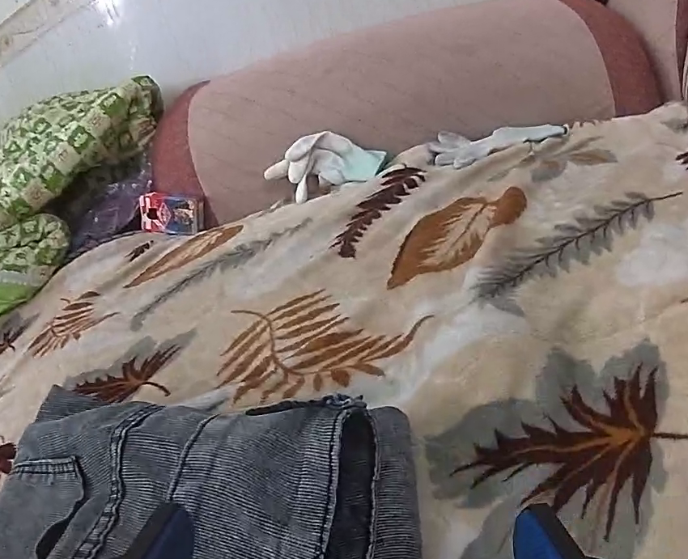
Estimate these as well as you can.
[request] Give me the direct distance from pixel (x=673, y=187) to pixel (x=321, y=80). Give it in centimetres.
[reply] 49 centimetres
[request] Can you tell how much farther the camera is from pixel (x=97, y=157) than from pixel (x=673, y=187)? Give it in centimetres.
[reply] 36 centimetres
[request] Of pixel (x=351, y=251) and pixel (x=494, y=74), which sits deeper in the scene?
[reply] pixel (x=494, y=74)
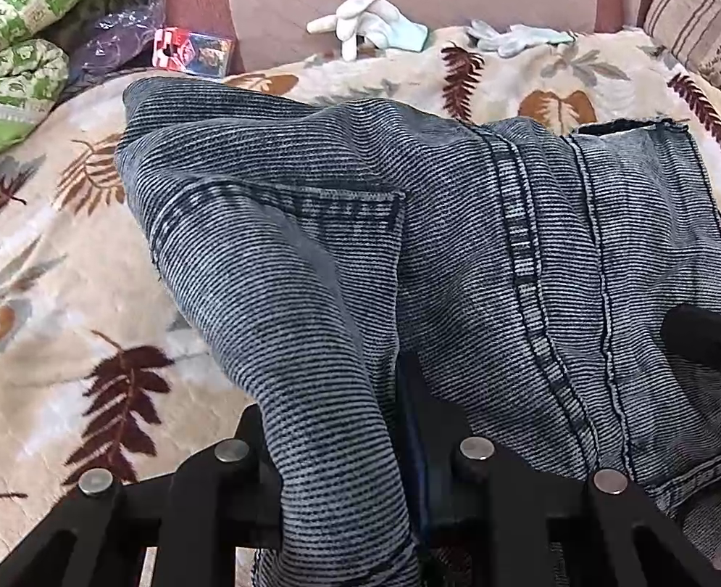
[request] Give me the direct distance from pixel (x=96, y=162) to pixel (x=693, y=71). Give it in centimetres.
[reply] 87 centimetres
[request] Can you tell how much farther the camera is from pixel (x=96, y=162) than from pixel (x=607, y=401)? Give it in centimetres.
[reply] 27 centimetres
[request] Of pixel (x=143, y=464) and pixel (x=693, y=71), which sits deeper in the scene?
[reply] pixel (x=693, y=71)
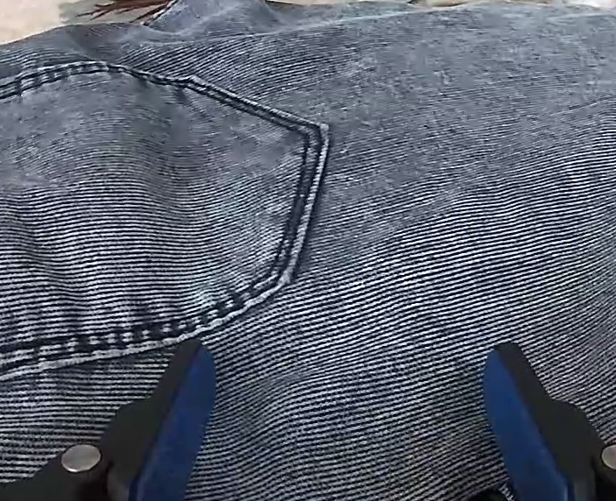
[request] Give me the direct distance from pixel (x=592, y=444) to pixel (x=315, y=107). Give it in centimetres.
[reply] 14 centimetres
[request] Can you tell how much farther the camera is from pixel (x=182, y=4) than from pixel (x=161, y=430)? Give it in centimetres.
[reply] 13 centimetres
[request] Of pixel (x=14, y=423) and pixel (x=348, y=364), which sits deeper in the scene?
[reply] pixel (x=348, y=364)
